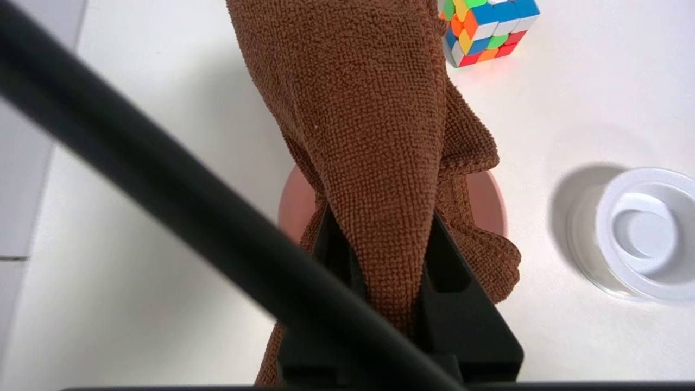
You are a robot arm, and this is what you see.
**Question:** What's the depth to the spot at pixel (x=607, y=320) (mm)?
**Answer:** around 279 mm

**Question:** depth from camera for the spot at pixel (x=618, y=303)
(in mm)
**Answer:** around 282 mm

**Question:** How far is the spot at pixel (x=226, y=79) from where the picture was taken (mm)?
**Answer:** around 337 mm

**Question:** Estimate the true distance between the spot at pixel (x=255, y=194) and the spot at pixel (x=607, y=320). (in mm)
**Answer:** around 310 mm

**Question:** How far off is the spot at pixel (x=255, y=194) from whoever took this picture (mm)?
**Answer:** around 310 mm

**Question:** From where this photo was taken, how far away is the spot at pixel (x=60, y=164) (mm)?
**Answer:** around 319 mm

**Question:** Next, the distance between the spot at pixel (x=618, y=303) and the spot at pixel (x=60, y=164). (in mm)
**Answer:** around 501 mm

